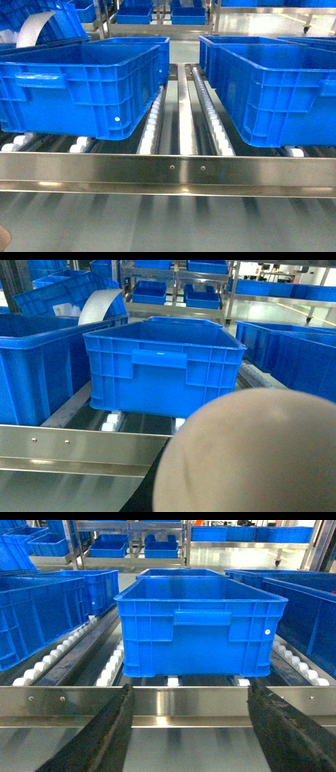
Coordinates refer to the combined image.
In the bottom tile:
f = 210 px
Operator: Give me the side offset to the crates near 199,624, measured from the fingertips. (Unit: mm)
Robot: right: 36 mm
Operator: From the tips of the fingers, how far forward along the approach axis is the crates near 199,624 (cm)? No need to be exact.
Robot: roughly 28 cm
